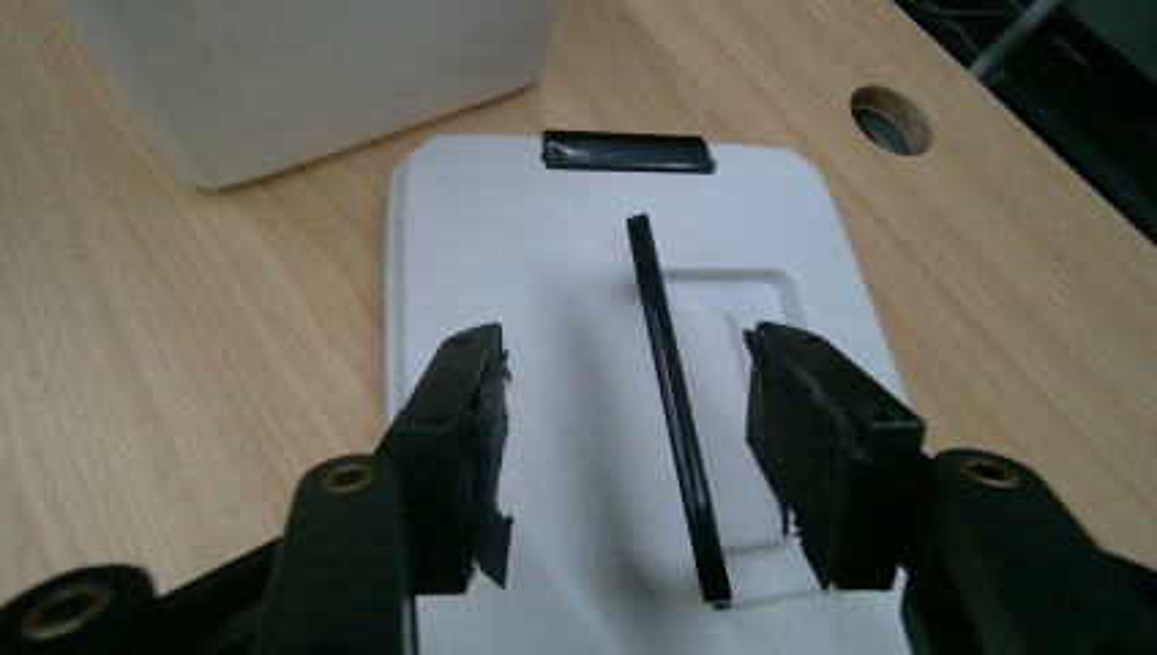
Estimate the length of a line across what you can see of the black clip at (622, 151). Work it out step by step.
Real span: about 6.8 cm
Opposite edges: (544, 150), (710, 154)
Span in pixels = sqrt((710 - 544)^2 + (154 - 150)^2) = 166 px
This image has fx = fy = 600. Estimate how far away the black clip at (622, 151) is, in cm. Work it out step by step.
Distance = focal length * real span / span in pixels = 600 * 6.8 / 166 = 24.6 cm
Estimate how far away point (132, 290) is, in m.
0.197
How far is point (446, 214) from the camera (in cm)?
20.5
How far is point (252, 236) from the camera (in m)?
0.214
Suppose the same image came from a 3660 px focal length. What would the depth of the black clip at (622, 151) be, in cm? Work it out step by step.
Distance = focal length * real span / span in pixels = 3660 * 6.8 / 166 = 149.9 cm
